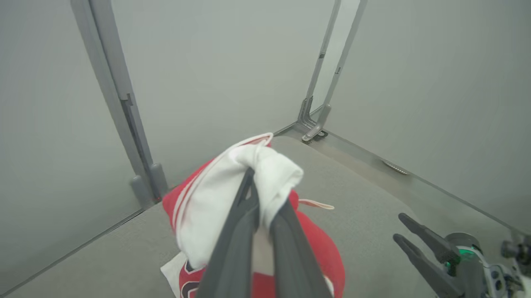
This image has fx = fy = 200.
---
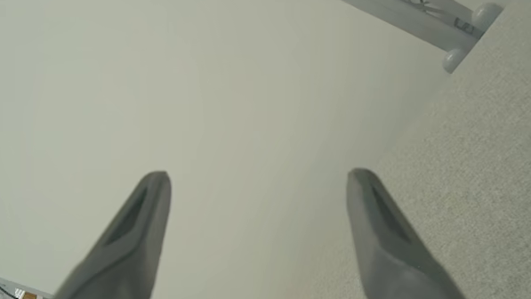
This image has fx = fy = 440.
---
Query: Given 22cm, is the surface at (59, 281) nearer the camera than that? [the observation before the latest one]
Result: No
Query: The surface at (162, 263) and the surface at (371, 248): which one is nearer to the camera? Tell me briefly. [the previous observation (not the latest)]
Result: Looks like the surface at (162, 263).
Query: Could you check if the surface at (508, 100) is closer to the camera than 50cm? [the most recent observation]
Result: Yes
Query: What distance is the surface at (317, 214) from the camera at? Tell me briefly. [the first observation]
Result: About 48.6cm.
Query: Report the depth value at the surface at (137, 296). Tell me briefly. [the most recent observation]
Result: Around 8.3cm.
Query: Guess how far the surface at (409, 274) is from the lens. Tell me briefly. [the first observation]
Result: It's roughly 41.7cm from the lens.
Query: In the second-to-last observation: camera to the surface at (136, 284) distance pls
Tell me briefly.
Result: Roughly 31.4cm.
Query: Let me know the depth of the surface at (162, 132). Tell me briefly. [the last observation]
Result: 78.2cm from the camera.
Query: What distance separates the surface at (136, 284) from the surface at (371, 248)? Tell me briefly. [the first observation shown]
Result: Estimated: 46.3cm.
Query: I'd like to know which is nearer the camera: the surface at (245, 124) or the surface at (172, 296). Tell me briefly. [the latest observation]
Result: It looks like the surface at (245, 124) is nearer.
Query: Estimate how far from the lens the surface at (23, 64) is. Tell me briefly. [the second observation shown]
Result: Estimated at 72.4cm.
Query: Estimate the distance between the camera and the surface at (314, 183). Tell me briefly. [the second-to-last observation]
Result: Around 53.9cm.
